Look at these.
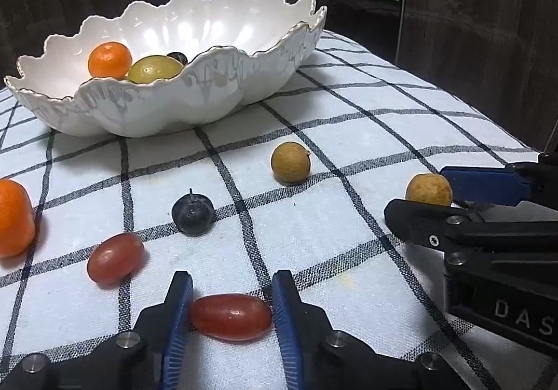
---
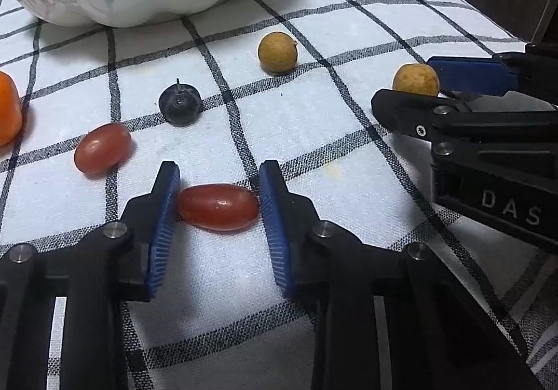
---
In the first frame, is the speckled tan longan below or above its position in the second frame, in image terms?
below
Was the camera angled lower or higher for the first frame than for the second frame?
higher
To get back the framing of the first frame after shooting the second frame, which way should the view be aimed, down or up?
up
